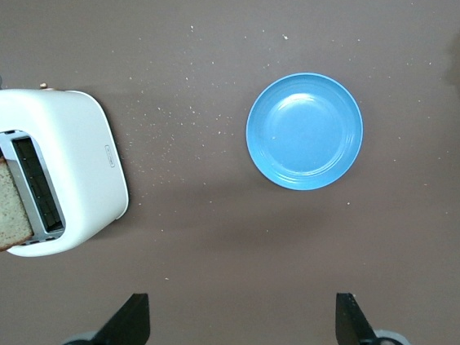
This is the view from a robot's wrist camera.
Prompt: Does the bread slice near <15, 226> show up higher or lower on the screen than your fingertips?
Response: In the photo, the bread slice near <15, 226> appears higher than the fingertips.

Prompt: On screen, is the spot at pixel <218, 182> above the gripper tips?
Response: Yes.

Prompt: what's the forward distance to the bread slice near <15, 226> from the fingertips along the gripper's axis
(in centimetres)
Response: Around 23.4 centimetres to go.

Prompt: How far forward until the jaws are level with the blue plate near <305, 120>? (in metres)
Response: I'd say 0.393 metres.

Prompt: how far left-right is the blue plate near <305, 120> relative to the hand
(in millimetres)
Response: Approximately 81 millimetres right.

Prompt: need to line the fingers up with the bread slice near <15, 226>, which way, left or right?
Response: Left.

